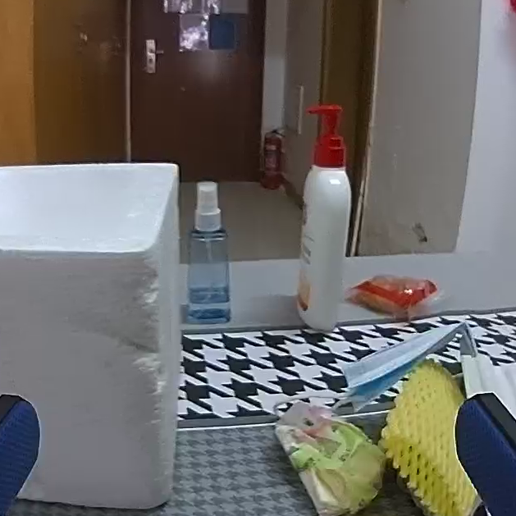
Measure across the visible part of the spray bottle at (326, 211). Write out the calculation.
True size ≈ 19.9 cm
Edges: (319, 329), (333, 105)
Apparent size = √((333 - 319)² + (329 - 105)²) = 224 px
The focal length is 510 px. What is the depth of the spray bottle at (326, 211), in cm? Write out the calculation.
Depth = focal length · true size / apparent size = 510 · 19.9 / 224 = 45.3 cm
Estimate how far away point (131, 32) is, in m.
3.50
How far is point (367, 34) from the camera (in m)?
2.38
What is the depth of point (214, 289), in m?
0.46
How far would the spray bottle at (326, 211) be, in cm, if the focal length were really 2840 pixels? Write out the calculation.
Depth = focal length · true size / apparent size = 2840 · 19.9 / 224 = 252.3 cm
